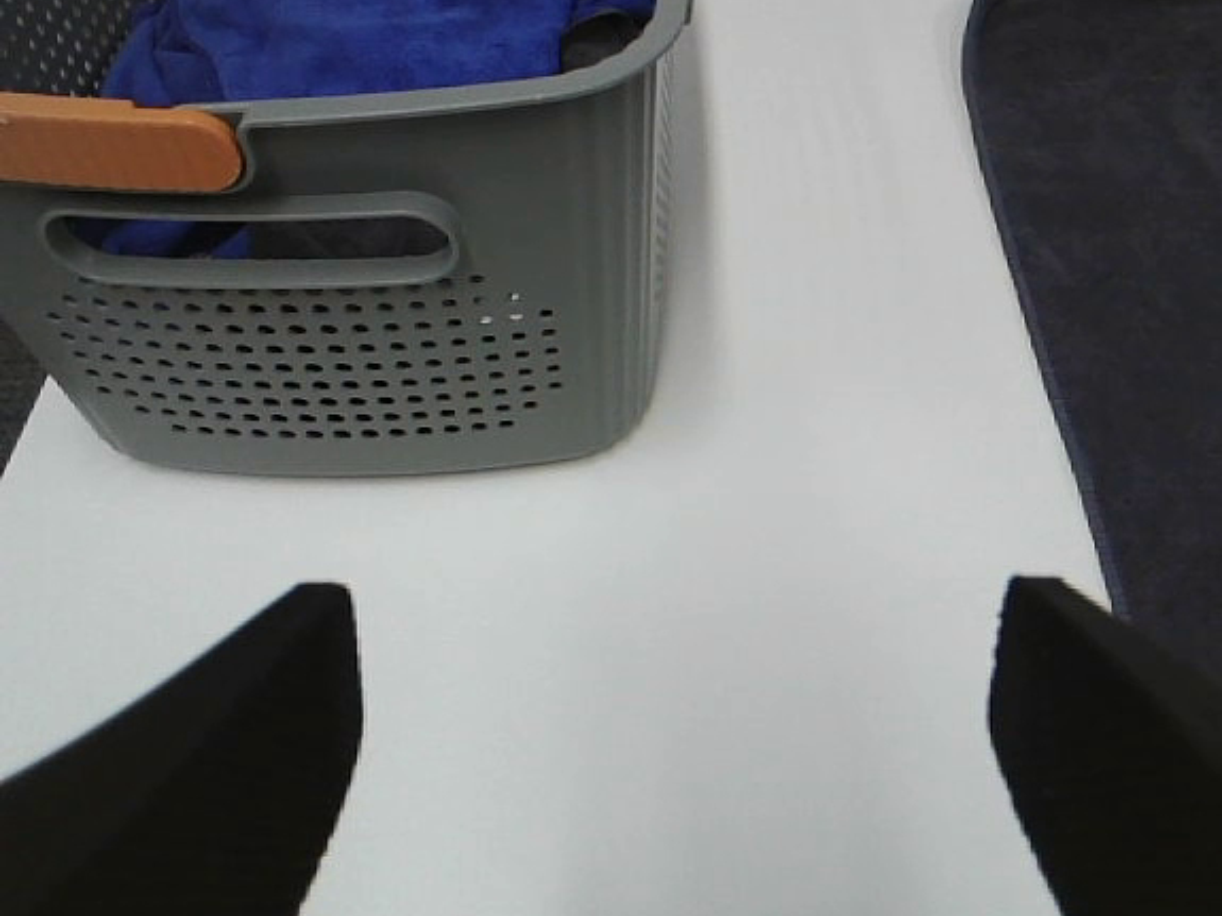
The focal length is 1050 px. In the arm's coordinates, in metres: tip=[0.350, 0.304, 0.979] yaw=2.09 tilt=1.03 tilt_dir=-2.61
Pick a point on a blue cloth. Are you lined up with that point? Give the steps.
Blue cloth: pixel (364, 11)
Where the gripper would land if lowered straight down: below the picture
Error right in the picture ≈ -0.136 m
Error up in the picture ≈ 0.362 m
Picture right, in the arm's axes = (cos(yaw), sin(yaw)) = (cos(2.09), sin(2.09)) = (-0.496, 0.868)
Picture up, in the arm's axes = (-sin(yaw), cos(yaw)) = (-0.868, -0.496)
Move = error right * picture right + error up * picture up = -0.136 * (-0.496, 0.868) + 0.362 * (-0.868, -0.496) = (-0.247, -0.298) m
New position = tip + move = (0.350, 0.304) + (-0.247, -0.298) = (0.103, 0.006) m
Distance to move = sqrt((-0.247)^2 + (-0.298)^2) = 0.387 m
Lined up (within 0.02 m)? 0.387 >= 0.02, so no
